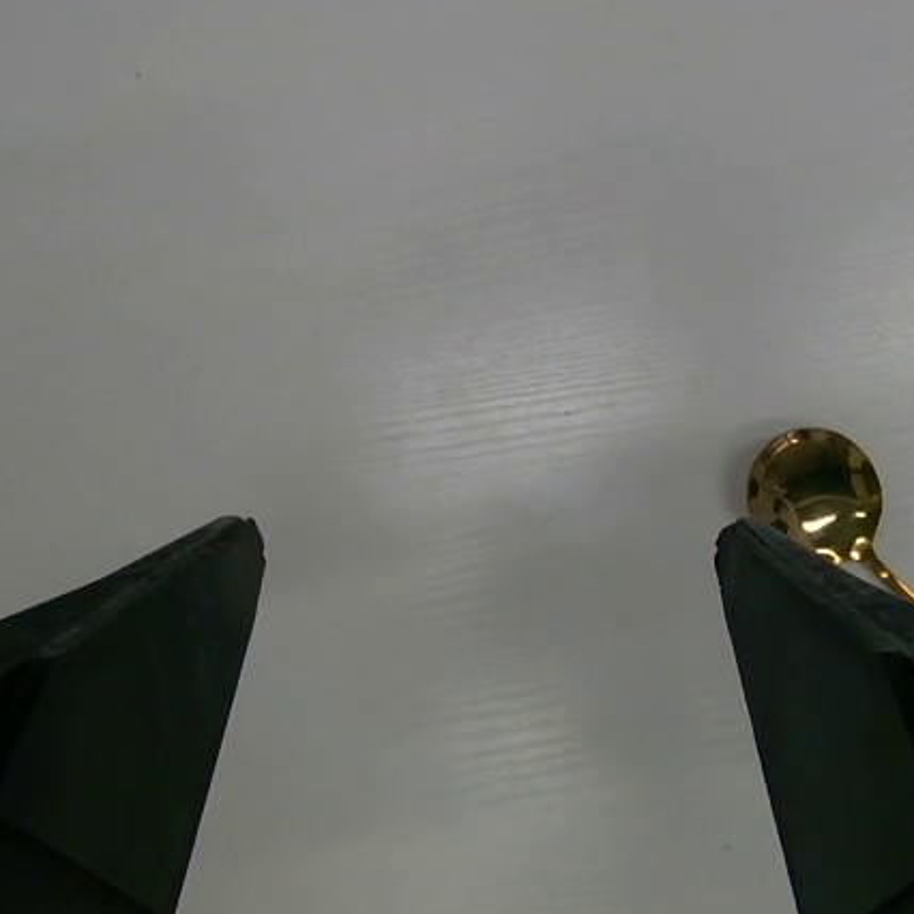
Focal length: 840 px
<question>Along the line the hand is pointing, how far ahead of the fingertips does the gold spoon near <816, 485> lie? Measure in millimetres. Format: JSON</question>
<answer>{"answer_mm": 60}</answer>
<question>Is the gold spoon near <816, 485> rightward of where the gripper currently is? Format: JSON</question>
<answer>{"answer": true}</answer>
